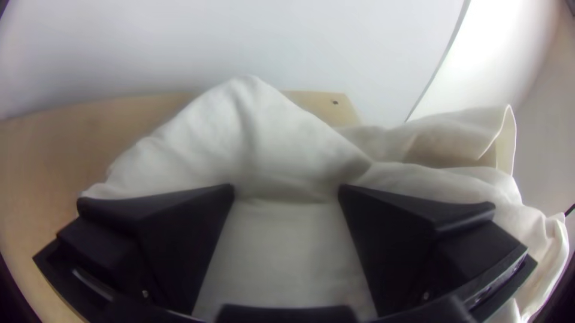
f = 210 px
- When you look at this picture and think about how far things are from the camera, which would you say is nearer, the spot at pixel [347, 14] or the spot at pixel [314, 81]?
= spot at pixel [347, 14]
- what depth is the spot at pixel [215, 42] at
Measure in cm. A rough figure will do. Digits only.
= 28
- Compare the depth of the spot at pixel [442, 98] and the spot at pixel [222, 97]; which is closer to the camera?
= spot at pixel [222, 97]
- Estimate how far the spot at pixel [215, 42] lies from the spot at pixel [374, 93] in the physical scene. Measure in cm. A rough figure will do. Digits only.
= 33
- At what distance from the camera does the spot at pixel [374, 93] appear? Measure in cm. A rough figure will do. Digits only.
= 41
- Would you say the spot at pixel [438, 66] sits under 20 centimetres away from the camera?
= no
